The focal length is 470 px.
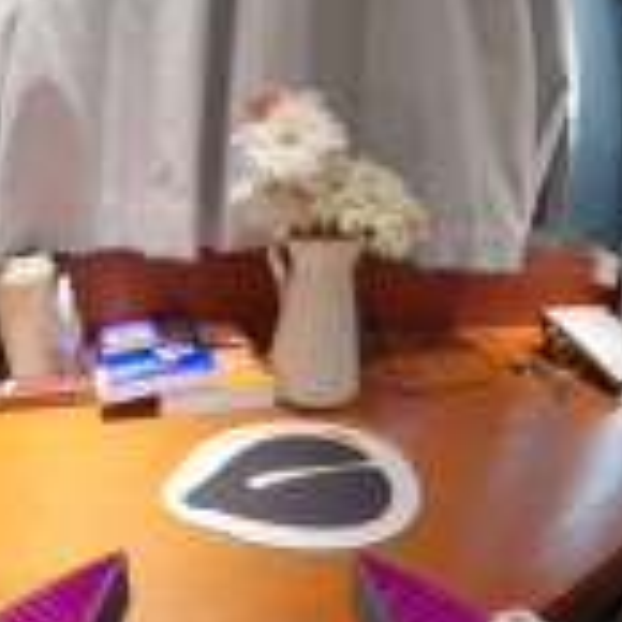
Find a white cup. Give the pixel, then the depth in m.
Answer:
(34, 319), 0.525 m

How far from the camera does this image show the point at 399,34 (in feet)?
2.130

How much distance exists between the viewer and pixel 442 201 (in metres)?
0.698

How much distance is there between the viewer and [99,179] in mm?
601

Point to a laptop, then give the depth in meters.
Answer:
(613,345), 0.857 meters

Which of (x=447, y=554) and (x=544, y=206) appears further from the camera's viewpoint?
(x=544, y=206)

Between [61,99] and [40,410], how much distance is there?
39.3cm

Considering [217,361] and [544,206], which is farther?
[544,206]

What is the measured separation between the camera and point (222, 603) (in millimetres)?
300

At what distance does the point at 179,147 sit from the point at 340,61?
13.86 inches

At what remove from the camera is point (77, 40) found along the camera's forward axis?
45.0 cm

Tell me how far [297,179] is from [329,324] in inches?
7.79

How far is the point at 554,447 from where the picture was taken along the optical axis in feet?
1.866

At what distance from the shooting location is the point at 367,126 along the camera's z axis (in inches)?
28.71

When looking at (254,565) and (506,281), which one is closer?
(254,565)

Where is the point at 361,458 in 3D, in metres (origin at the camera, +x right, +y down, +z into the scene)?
(0.061, 0.162, 0.507)

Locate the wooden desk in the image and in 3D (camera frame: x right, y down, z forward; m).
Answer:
[142,592], at (-0.123, 0.214, 0.294)

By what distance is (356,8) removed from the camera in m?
0.671

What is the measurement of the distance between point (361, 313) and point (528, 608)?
60.3cm

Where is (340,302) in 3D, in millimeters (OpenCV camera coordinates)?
(38, -11, 594)
